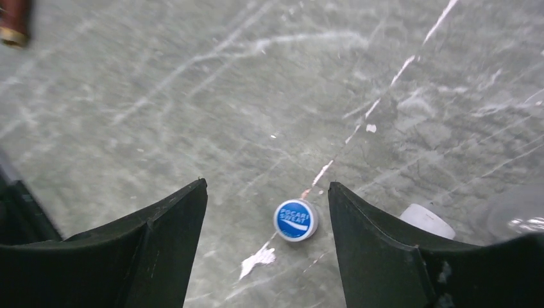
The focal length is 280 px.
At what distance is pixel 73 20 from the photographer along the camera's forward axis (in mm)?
323

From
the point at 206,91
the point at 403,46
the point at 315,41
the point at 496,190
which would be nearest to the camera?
the point at 496,190

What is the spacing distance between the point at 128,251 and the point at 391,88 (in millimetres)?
199

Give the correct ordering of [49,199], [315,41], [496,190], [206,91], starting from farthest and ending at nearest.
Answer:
[49,199]
[206,91]
[315,41]
[496,190]

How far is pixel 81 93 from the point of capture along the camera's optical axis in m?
0.299

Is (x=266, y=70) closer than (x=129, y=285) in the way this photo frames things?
No

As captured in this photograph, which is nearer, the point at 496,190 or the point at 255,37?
the point at 496,190

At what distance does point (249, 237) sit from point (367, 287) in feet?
0.477

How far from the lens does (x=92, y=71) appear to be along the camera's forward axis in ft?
0.984

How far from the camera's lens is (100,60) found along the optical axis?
0.983 feet

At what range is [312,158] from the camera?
0.708 ft

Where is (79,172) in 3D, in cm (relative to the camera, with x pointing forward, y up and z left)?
(28.0, -2.0, 20.0)

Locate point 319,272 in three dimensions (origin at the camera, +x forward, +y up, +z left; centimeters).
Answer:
(20.0, -8.6, -3.0)

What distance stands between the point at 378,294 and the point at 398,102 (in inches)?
6.43

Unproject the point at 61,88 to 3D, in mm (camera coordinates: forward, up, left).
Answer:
(309, 72, 242)

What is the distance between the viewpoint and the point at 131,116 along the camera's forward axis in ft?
0.898

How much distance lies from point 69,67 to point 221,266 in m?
0.282

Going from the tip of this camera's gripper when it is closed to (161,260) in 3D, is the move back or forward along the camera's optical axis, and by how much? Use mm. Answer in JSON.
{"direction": "back", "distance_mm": 55}

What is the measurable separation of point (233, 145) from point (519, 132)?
204 millimetres

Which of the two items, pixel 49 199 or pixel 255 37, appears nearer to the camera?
pixel 255 37

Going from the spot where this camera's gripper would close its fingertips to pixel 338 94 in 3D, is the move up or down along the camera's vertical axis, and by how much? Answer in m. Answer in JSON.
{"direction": "up", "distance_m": 0.065}

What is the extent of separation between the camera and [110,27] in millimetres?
304

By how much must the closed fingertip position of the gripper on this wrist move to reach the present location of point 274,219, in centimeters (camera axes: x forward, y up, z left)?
(5.2, -3.0, -0.4)

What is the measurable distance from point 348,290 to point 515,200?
143mm

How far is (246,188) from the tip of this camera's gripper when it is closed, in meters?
0.080

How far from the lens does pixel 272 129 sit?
0.752ft

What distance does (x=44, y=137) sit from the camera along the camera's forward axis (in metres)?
0.303
